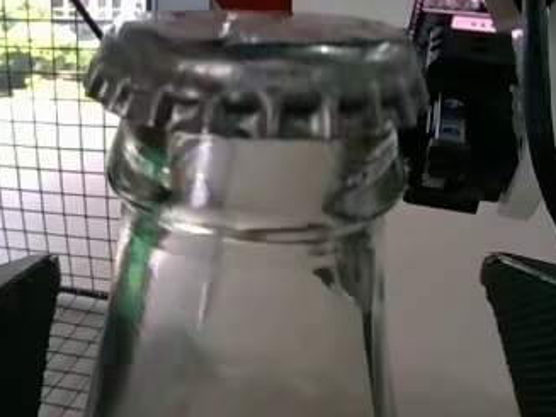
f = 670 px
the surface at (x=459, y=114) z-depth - 22.9 cm
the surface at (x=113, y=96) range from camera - 7.9 cm
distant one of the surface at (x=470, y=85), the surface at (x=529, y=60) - The surface at (x=470, y=85)
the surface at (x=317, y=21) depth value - 8.4 cm
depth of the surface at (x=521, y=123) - 22.8 cm
